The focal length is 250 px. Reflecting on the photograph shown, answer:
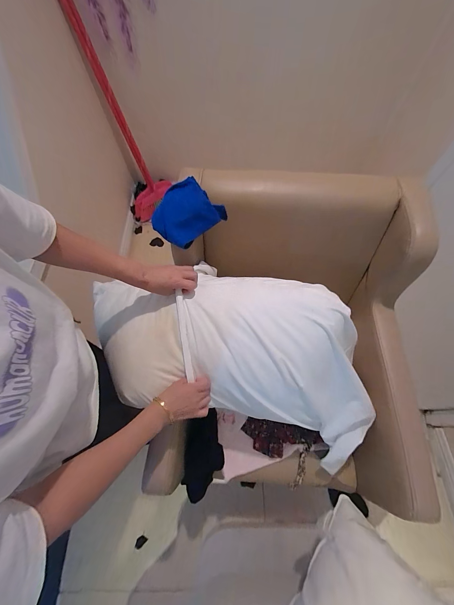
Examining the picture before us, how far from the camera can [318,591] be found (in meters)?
0.466

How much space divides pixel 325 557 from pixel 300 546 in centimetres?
48.9

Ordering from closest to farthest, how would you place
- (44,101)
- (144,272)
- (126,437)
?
(126,437), (144,272), (44,101)

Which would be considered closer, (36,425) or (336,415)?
(36,425)

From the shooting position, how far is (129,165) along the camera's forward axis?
4.774 feet

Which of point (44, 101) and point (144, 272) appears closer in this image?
point (144, 272)

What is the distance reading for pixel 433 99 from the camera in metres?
0.888

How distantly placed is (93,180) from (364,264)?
144.2 cm

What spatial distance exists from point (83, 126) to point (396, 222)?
1475mm

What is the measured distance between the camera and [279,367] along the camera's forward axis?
0.500m

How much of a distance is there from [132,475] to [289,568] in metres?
0.737

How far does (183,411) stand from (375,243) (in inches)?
24.50

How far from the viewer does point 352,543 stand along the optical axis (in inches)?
20.20

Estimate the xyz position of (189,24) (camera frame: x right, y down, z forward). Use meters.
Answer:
(-0.153, -1.119, 0.991)

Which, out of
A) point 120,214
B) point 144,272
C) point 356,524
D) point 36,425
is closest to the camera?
point 36,425

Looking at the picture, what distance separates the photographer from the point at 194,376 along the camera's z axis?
0.510m

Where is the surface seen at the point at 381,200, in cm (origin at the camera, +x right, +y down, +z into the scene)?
(37.1, -24.4, 59.0)

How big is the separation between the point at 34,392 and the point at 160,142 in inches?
59.61

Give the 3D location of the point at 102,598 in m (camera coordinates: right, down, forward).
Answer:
(-0.469, 1.118, 0.928)

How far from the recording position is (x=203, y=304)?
51.0cm

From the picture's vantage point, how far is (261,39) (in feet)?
3.421

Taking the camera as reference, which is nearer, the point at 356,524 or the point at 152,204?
the point at 356,524

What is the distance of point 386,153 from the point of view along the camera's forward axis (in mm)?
1161
